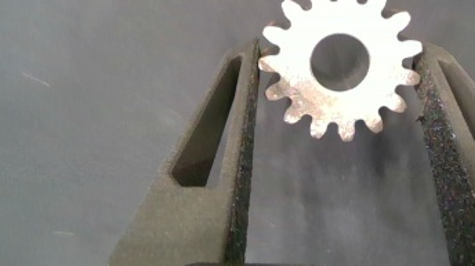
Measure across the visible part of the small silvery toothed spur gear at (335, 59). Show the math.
Real size ~ 3.3 cm
Edge pixels: (277, 53), (403, 66)
Apparent size = sqrt((403 - 277)**2 + (66 - 53)**2) = 127 px
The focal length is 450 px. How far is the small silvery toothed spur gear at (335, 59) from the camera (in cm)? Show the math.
Distance from the camera = focal length * real size / apparent size = 450 * 3.3 / 127 = 11.7 cm
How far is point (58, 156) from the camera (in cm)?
17.6
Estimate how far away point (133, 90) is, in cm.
17.5
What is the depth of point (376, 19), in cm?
11.3
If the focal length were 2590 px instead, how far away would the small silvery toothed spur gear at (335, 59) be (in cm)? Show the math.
Distance from the camera = focal length * real size / apparent size = 2590 * 3.3 / 127 = 67.3 cm
